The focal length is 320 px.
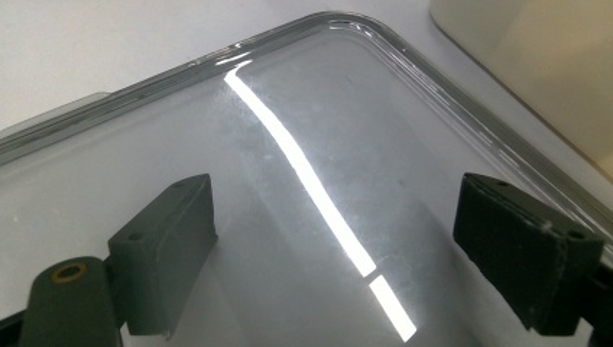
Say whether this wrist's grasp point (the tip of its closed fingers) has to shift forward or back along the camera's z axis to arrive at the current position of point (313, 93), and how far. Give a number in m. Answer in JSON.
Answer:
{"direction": "forward", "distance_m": 0.022}

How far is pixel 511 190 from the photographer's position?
7.8 centimetres

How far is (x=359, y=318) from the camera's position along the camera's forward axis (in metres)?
0.092

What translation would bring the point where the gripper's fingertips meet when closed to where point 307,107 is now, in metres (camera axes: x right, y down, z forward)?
(-0.008, -0.034, 0.019)

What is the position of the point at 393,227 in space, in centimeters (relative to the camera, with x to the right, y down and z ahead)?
(3.0, 1.9, 10.6)

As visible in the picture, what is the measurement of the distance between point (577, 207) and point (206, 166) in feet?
0.438

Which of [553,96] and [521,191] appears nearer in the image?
[521,191]

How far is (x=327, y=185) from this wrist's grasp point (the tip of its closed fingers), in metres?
0.002

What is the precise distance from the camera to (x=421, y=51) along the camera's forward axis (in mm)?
150

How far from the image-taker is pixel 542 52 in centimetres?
11.6

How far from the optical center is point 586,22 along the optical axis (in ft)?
0.329

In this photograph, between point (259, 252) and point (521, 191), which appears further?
point (259, 252)

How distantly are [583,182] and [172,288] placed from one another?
0.141 meters

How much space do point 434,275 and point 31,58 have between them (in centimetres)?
19.3

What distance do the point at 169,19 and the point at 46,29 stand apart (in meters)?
0.059

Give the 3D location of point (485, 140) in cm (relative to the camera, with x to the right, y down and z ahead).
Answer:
(7.1, -1.3, 12.4)

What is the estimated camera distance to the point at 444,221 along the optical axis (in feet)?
0.352

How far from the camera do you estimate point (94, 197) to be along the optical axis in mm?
107

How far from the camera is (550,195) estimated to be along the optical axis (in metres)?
0.112

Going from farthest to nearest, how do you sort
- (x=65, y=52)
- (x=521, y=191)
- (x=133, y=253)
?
(x=65, y=52)
(x=521, y=191)
(x=133, y=253)

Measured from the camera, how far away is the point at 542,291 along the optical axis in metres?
0.062

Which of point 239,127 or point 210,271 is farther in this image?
point 239,127

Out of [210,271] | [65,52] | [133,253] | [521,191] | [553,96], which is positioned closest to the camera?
[133,253]

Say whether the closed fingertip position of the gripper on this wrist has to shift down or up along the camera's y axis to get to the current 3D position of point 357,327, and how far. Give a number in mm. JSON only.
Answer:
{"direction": "down", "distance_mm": 38}

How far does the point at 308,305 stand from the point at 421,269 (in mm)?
37

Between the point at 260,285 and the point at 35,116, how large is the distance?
0.379ft

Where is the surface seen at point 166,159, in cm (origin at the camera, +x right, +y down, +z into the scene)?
(-5.2, -0.5, 11.7)
